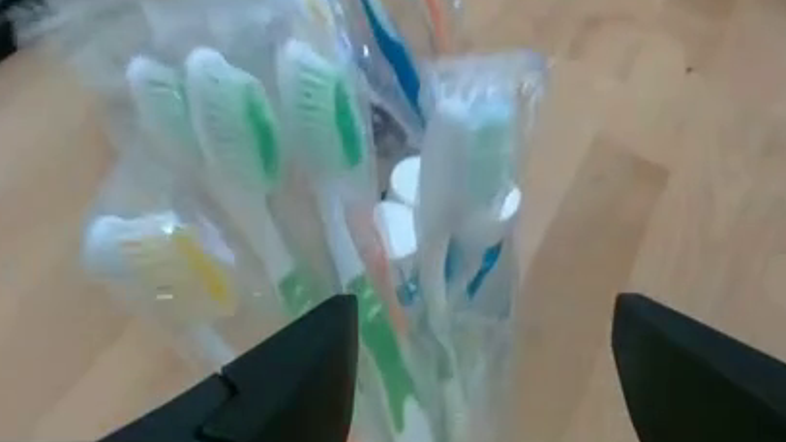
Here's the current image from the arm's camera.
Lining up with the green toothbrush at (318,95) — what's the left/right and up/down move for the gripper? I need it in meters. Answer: Left: 0.032 m; up: 0.032 m.
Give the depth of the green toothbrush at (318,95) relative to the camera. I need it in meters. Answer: 0.129 m.
